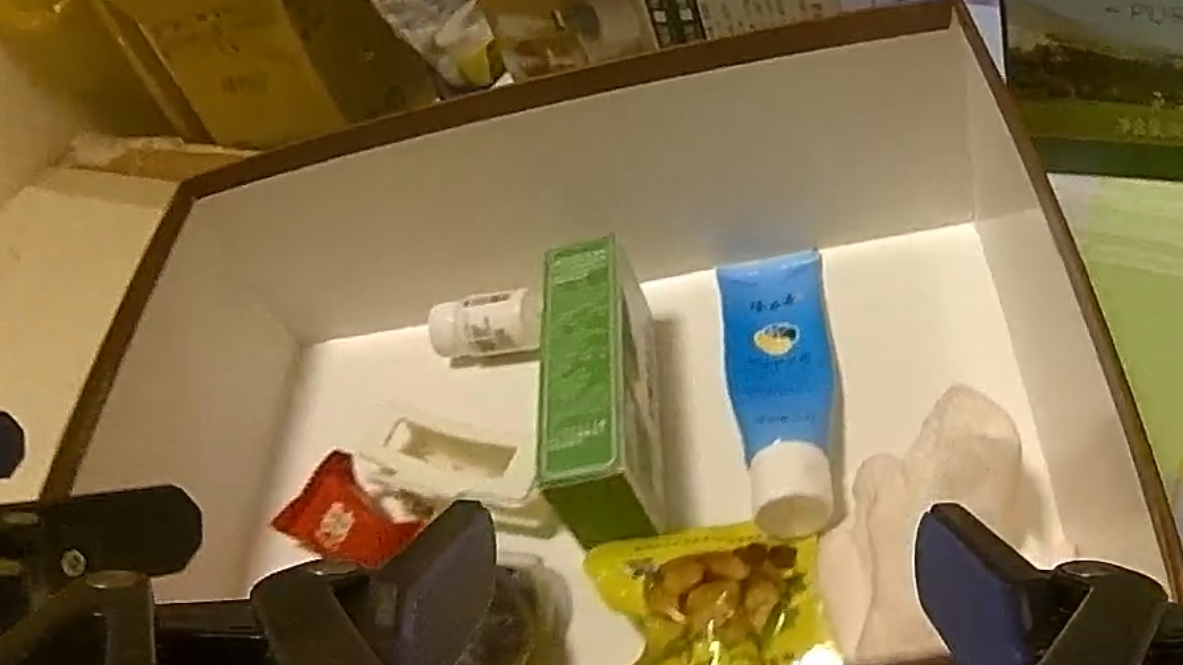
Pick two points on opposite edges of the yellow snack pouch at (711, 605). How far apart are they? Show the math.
True size ~ 6.6 cm
Endpoints: (621, 617), (817, 592)
Apparent size = sqrt((817 - 621)**2 + (617 - 592)**2) = 198 px
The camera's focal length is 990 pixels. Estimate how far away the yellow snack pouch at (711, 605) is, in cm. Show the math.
Distance from the camera = focal length * true size / apparent size = 990 * 6.6 / 198 = 33.0 cm
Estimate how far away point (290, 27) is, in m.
1.030
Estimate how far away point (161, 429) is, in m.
0.357
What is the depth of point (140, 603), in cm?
7.9
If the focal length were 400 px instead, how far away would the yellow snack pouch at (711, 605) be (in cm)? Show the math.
Distance from the camera = focal length * true size / apparent size = 400 * 6.6 / 198 = 13.3 cm
